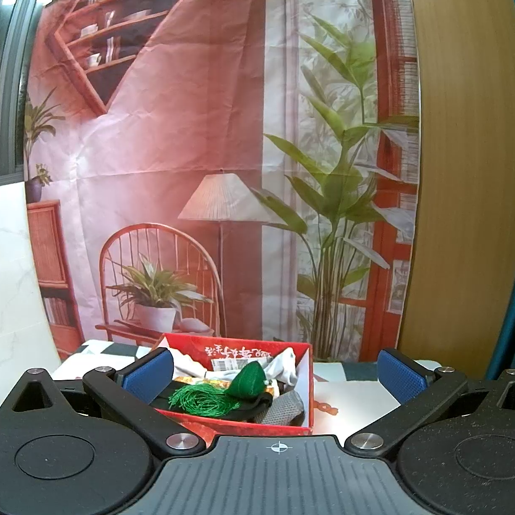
Measure the small red trinket at 326,408 to the white sock at 286,366, straight line.
A. 14.2 cm B. 28.4 cm C. 7.1 cm D. 3.5 cm
Answer:
A
Can you estimate how wide the green stuffed pouch at 248,381 actually is?
A. 27.2 cm B. 13.7 cm C. 6.8 cm D. 3.4 cm
Answer:
C
Depth reading at the green stuffed pouch at 248,381?
A. 32.9 cm B. 75.7 cm C. 49.9 cm D. 114.7 cm
Answer:
C
